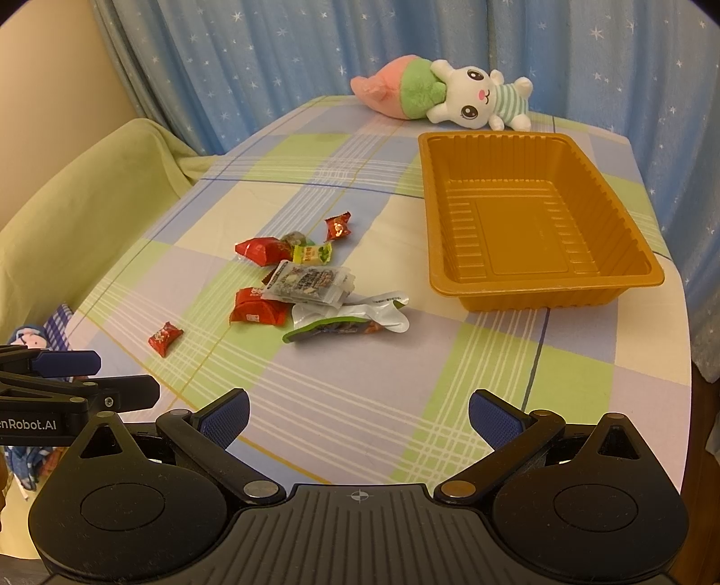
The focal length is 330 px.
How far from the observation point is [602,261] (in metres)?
0.281

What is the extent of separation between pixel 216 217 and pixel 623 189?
24.93 inches

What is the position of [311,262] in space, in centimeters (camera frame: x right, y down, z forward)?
(-5.2, -5.4, 36.8)

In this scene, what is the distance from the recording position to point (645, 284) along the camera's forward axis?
0.200 metres

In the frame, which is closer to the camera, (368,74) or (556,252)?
(556,252)

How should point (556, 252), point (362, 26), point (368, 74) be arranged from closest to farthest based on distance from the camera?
point (556, 252) < point (362, 26) < point (368, 74)

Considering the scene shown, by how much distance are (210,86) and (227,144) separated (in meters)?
0.270

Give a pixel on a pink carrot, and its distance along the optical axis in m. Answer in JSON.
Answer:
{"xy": [445, 93], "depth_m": 0.498}

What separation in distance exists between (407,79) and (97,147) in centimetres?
124.9

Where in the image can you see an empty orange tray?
[543, 299]

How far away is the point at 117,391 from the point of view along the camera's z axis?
0.138 metres

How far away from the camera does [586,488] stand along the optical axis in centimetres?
4.9

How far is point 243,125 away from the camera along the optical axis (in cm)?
111.2

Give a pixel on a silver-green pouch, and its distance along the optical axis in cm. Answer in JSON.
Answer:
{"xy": [351, 317], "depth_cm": 28.6}

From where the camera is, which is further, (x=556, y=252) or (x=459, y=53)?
(x=459, y=53)

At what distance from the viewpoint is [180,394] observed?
0.301 metres

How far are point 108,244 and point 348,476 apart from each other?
1.377 m

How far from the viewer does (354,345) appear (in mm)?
301

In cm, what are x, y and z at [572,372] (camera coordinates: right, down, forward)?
(17.9, 5.1, 24.0)

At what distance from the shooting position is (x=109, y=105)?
101.4cm
